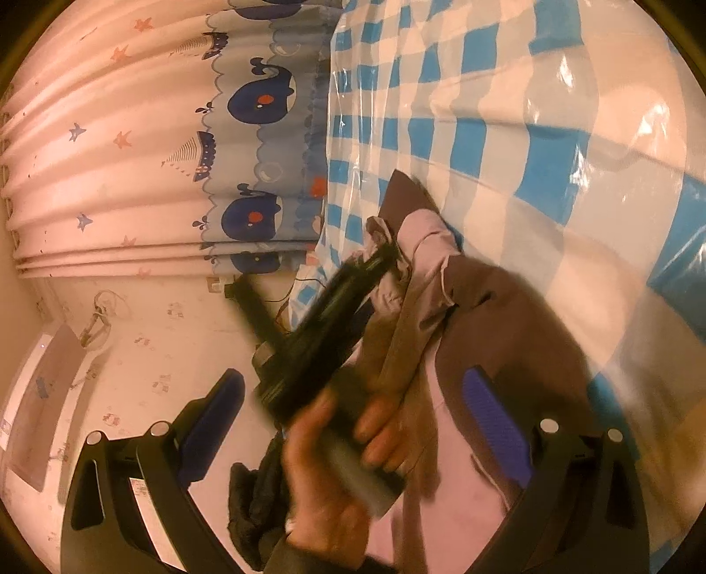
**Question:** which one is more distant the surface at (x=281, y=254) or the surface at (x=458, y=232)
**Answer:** The surface at (x=281, y=254)

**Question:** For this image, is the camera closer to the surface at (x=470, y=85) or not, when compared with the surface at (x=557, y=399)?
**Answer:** No

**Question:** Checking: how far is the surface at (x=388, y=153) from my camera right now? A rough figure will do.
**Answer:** About 16 in

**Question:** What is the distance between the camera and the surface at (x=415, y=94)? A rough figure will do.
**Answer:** About 11 in

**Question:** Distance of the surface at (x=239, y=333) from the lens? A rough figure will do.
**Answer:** About 56 in

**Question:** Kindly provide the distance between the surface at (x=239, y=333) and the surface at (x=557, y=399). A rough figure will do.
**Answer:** About 60 in

